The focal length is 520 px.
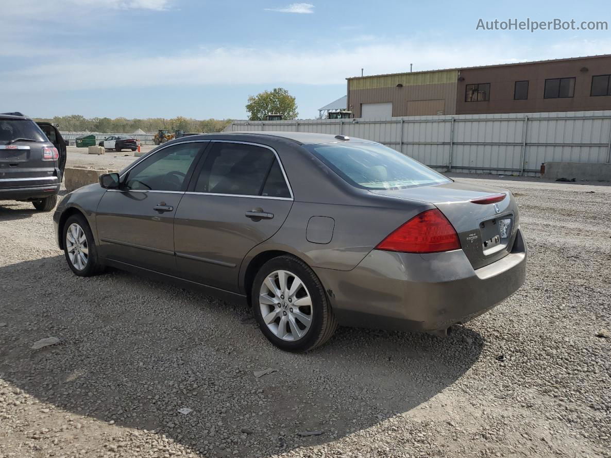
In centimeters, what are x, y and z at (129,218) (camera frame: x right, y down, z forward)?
(-165, -10, 491)

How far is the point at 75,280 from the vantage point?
5484mm

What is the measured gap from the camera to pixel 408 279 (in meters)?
3.11

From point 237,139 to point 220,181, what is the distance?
14.7 inches

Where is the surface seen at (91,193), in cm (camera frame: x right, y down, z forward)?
(-224, -37, 549)

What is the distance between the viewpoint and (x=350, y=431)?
2814 millimetres

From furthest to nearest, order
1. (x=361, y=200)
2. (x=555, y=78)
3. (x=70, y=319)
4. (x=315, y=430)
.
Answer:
1. (x=555, y=78)
2. (x=70, y=319)
3. (x=361, y=200)
4. (x=315, y=430)

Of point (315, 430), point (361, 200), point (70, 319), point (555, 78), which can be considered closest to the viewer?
point (315, 430)

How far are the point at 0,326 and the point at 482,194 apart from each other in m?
3.88

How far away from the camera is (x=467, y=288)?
127 inches

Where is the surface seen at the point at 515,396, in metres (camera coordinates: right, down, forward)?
(1.29, 1.03, 3.16)

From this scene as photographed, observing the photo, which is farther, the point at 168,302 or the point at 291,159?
the point at 168,302

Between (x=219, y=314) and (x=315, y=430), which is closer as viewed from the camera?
(x=315, y=430)

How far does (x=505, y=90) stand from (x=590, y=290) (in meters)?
36.7

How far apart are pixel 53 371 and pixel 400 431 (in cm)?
229

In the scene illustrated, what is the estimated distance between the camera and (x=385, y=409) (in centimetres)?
304

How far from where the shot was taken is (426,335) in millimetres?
4090

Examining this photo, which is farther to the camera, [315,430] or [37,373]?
[37,373]

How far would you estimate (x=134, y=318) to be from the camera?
4450mm

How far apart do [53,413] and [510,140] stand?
2334 centimetres

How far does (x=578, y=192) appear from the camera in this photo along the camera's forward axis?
46.3 feet

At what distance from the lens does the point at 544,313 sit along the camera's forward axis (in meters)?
4.53

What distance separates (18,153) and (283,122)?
23912 mm
